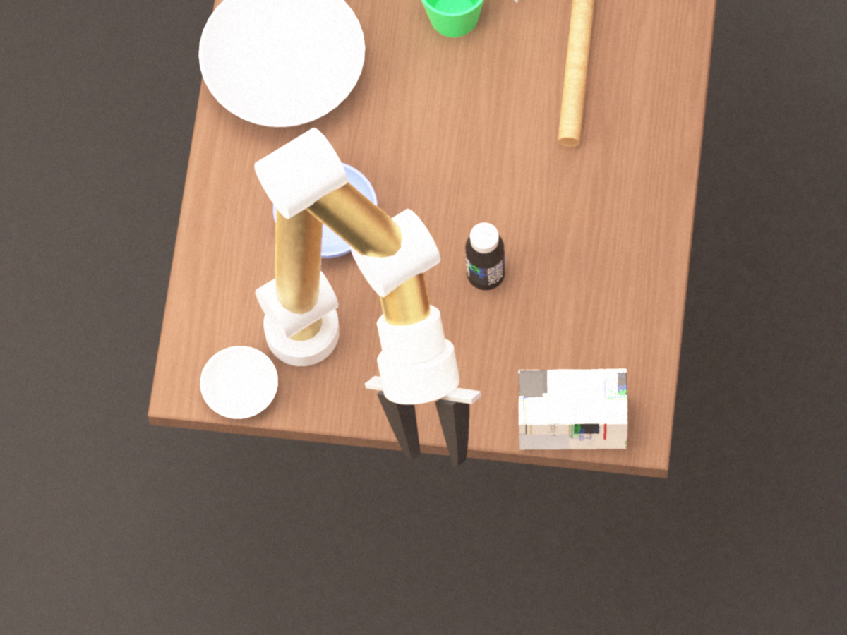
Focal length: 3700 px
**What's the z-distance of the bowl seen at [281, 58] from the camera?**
~4.22 m

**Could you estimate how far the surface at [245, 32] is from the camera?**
~4.22 m

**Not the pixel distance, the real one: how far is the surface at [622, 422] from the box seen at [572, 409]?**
~0.06 m

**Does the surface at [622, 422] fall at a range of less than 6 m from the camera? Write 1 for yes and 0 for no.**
1

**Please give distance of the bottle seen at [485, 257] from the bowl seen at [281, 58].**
~0.37 m

